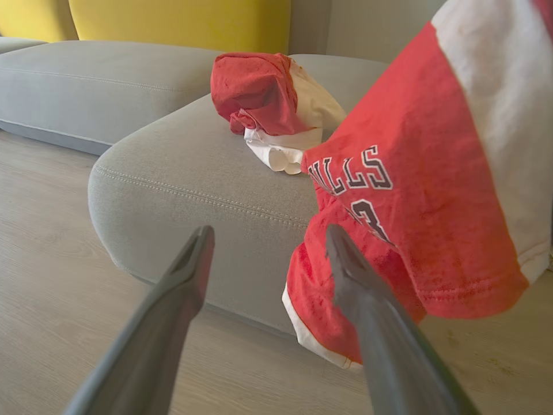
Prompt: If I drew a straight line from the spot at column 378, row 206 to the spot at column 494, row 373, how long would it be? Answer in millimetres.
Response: 659

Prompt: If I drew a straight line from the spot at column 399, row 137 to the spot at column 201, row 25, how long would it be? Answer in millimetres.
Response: 1362

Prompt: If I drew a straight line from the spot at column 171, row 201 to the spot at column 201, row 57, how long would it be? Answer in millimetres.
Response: 814

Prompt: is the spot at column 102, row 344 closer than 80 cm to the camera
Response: Yes.

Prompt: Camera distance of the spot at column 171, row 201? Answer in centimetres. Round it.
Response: 43

